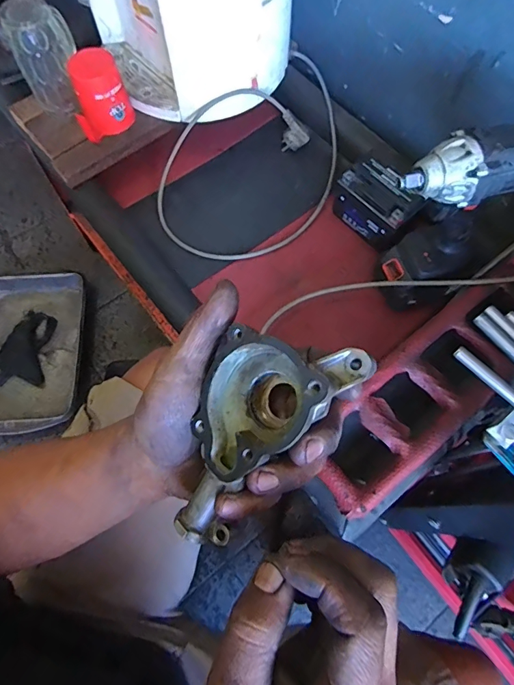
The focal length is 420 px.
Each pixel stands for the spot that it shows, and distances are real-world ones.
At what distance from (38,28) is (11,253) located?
0.600m

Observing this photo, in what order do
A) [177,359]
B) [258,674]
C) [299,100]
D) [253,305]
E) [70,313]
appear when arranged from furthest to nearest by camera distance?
1. [70,313]
2. [299,100]
3. [253,305]
4. [177,359]
5. [258,674]

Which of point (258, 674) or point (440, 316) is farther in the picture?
point (440, 316)

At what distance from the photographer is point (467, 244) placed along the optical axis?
21.79 inches

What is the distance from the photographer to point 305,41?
0.688m

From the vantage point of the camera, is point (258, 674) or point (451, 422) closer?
point (258, 674)

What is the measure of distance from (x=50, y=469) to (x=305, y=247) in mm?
459

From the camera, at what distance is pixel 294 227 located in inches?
25.45

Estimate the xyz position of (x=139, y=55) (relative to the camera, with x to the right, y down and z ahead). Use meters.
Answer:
(-0.184, -0.451, 0.661)

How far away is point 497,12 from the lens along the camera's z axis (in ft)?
1.488

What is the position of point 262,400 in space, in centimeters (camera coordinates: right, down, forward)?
(0.3, 3.5, 25.1)

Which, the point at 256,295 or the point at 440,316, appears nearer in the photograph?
the point at 440,316

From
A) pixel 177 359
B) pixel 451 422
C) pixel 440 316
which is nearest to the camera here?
pixel 177 359

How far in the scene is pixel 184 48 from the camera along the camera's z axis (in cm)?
54.3

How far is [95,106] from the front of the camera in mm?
578

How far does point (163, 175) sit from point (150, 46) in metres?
0.191

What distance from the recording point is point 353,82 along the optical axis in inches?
26.20

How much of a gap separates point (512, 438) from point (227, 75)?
0.572 meters

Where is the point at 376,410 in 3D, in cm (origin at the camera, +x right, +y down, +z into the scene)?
(12.6, 7.2, 44.5)

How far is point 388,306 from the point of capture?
0.582m

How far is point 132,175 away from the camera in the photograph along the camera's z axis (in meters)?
0.645

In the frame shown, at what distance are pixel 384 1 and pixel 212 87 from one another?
246 mm

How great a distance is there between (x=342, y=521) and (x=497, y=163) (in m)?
0.383
